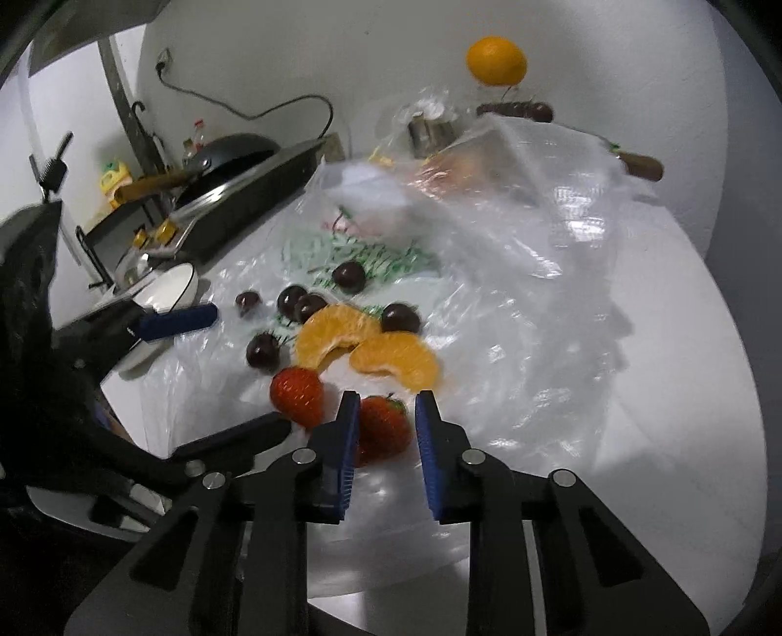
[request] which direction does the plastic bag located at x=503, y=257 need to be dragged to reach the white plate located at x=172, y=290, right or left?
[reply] left
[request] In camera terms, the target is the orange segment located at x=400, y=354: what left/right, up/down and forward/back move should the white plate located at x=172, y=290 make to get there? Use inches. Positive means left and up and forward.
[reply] (-12.7, -2.4, -7.5)
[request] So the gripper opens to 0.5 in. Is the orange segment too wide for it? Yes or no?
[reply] Yes
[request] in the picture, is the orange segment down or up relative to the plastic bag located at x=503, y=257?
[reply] down
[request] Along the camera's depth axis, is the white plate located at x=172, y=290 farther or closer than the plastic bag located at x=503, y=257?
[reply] farther
